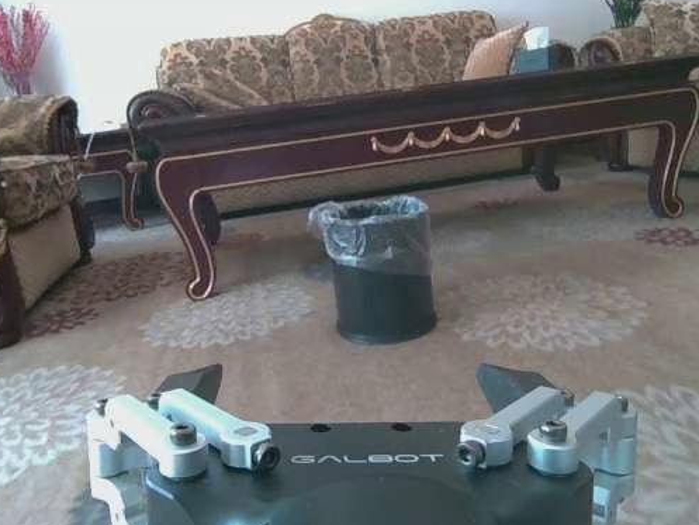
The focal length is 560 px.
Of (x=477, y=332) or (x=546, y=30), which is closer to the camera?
(x=477, y=332)

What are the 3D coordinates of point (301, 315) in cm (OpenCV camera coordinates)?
(-11.9, 13.2, 137.7)

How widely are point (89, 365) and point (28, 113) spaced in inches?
46.75

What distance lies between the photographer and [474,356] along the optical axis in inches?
42.22

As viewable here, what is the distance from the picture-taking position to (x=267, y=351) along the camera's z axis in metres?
1.19

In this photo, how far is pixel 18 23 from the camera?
3065 mm

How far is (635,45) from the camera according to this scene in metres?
2.59

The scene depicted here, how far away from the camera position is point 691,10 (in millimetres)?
2518

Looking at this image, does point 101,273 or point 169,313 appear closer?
point 169,313

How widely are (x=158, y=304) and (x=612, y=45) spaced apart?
7.732 feet

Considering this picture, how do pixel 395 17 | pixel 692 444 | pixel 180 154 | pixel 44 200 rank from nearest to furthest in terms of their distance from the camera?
pixel 692 444 → pixel 180 154 → pixel 44 200 → pixel 395 17

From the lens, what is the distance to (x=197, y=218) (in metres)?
1.50

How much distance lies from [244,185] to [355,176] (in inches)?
51.94

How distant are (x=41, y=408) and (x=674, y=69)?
1931mm

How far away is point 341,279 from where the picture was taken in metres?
1.17

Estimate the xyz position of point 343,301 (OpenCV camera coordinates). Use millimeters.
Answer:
(-13, 84, 1188)

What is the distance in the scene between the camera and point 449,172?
290.9 cm

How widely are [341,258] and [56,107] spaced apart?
1.45 meters

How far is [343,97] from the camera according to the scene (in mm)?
1466

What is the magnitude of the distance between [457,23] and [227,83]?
1.51 m

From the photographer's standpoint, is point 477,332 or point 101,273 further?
point 101,273

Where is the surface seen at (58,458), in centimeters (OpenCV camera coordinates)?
(-47.2, 31.8, 87.7)

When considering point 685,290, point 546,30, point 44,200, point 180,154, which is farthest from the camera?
point 546,30
